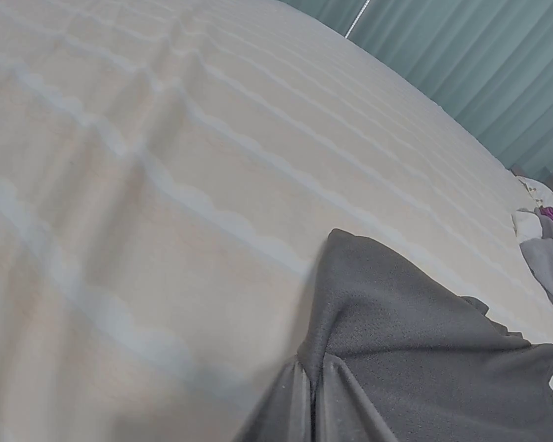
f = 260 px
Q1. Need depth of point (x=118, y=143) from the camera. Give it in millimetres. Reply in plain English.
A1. The camera is separated from point (x=118, y=143) by 148 mm.

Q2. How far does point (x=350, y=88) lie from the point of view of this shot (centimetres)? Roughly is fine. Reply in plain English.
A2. From where the picture was taken, point (x=350, y=88) is about 42 cm away.

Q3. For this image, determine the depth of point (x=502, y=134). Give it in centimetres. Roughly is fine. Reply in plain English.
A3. In this image, the depth of point (x=502, y=134) is roughly 113 cm.

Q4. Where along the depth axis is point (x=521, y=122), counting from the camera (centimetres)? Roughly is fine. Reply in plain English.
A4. Point (x=521, y=122) has a depth from the camera of 103 cm.

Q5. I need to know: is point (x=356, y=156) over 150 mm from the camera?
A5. Yep.

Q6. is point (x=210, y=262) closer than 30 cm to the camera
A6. Yep.

